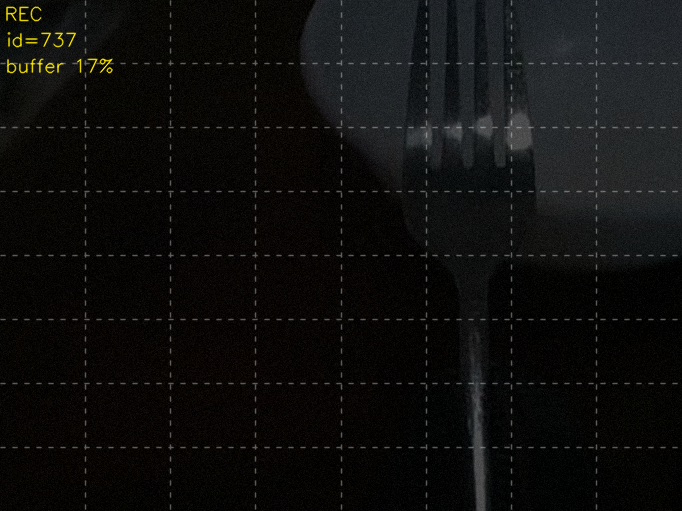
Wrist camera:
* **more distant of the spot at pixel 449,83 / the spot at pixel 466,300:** the spot at pixel 449,83
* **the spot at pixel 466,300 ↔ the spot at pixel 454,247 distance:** 0.01 m
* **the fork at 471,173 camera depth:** 0.13 m
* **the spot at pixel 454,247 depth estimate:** 0.12 m
